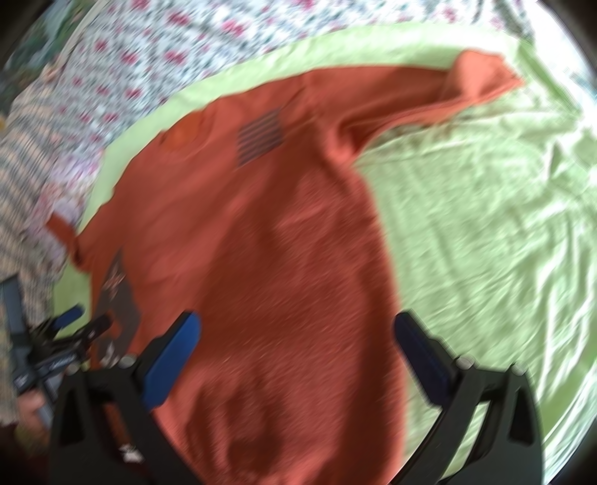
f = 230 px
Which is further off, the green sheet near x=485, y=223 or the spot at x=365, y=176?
The spot at x=365, y=176.
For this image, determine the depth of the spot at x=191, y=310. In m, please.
0.215 metres.
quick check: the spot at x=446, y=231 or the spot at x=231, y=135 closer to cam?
The spot at x=446, y=231.
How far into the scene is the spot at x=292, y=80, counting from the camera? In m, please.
0.279 metres.
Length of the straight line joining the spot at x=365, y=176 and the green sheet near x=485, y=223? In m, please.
0.113 metres.
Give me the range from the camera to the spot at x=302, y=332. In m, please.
0.155 metres.
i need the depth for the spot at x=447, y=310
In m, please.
0.127 metres.
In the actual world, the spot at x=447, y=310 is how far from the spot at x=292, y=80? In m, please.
0.347 metres.
